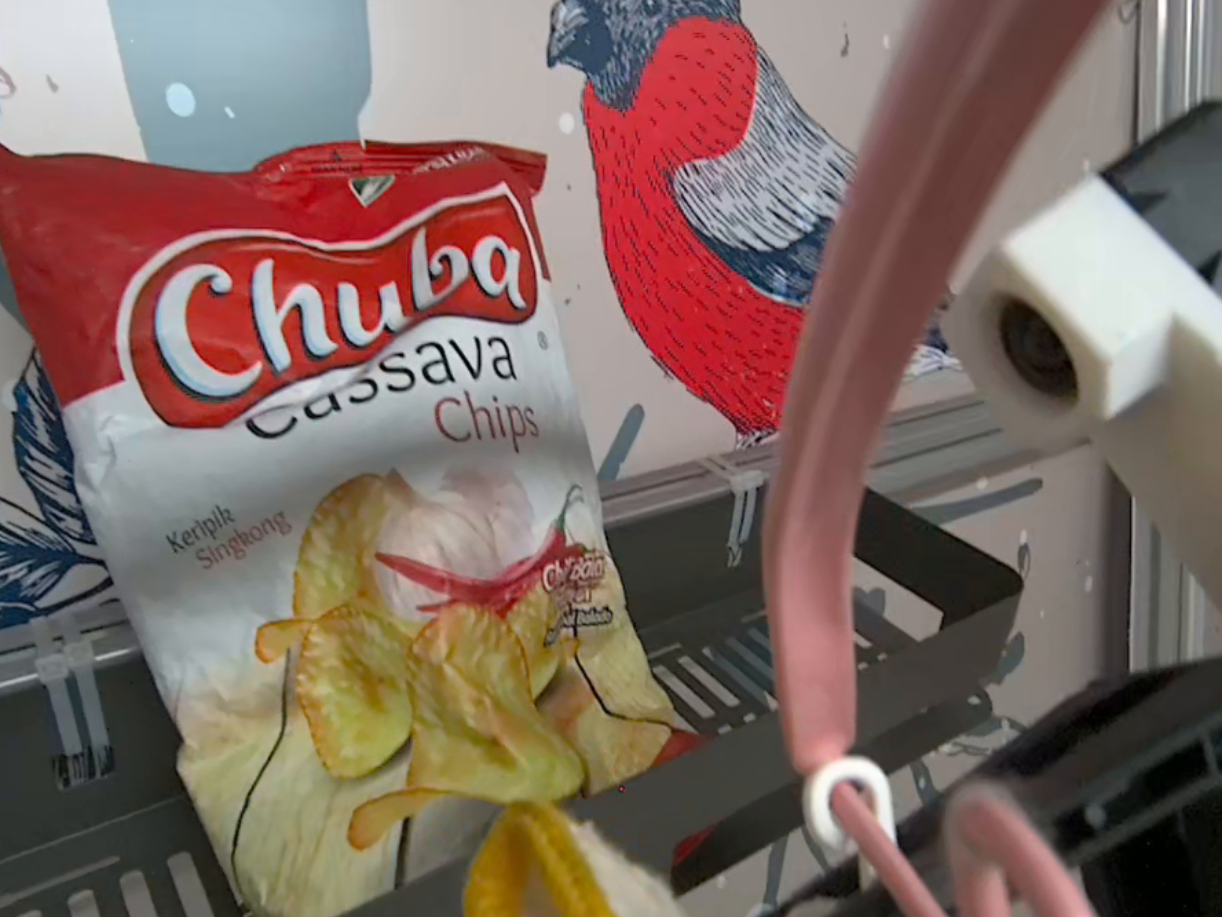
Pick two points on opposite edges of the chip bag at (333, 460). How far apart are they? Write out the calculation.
Real span ~ 14.9 cm
Edge pixels: (97, 541), (569, 380)
Span in the image = sqrt((569 - 97)**2 + (541 - 380)**2) = 499 px
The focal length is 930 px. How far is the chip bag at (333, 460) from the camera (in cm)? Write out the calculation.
Distance = focal length * real span / span in the image = 930 * 14.9 / 499 = 27.8 cm
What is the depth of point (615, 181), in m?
0.449
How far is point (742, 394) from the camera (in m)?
0.517
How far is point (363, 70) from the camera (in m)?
0.375
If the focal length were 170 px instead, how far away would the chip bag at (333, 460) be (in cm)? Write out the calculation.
Distance = focal length * real span / span in the image = 170 * 14.9 / 499 = 5.1 cm
